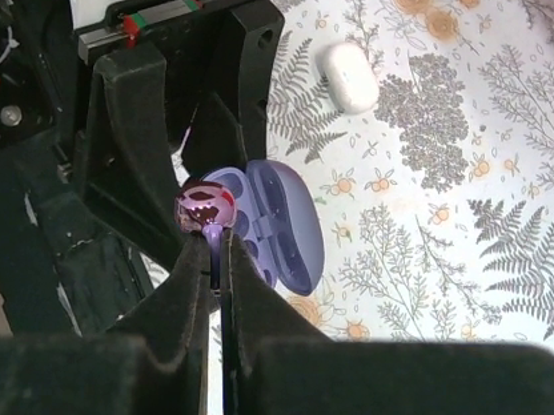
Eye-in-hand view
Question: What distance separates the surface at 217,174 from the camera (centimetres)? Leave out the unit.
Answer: 21

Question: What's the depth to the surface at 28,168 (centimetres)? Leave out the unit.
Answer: 46

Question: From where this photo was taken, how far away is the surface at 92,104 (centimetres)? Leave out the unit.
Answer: 18

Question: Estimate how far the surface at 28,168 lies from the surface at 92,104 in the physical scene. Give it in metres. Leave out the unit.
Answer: 0.33

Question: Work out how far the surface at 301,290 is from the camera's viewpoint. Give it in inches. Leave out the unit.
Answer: 9

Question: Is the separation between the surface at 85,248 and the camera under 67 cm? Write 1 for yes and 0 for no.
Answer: 1

